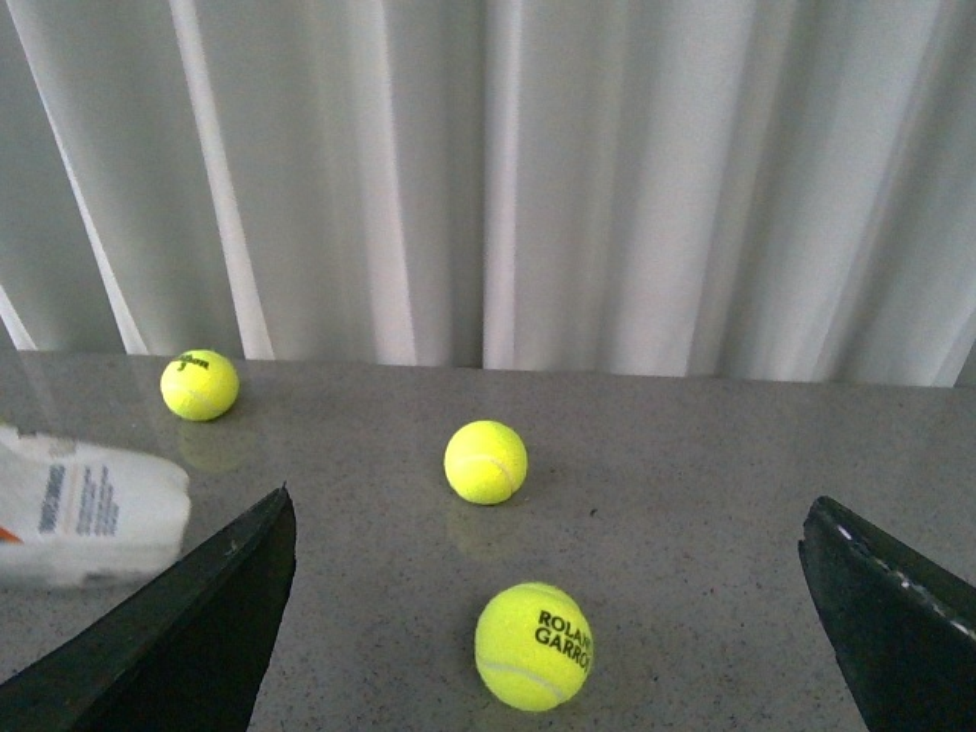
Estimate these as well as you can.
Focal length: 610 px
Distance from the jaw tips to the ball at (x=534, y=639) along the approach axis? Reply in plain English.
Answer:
It's 13.2 centimetres.
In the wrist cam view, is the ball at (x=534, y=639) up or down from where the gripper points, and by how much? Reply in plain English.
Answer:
Around 21.4 centimetres down, I think.
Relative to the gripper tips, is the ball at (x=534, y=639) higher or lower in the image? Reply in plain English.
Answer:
In the image, the ball at (x=534, y=639) appears lower than the gripper tips.
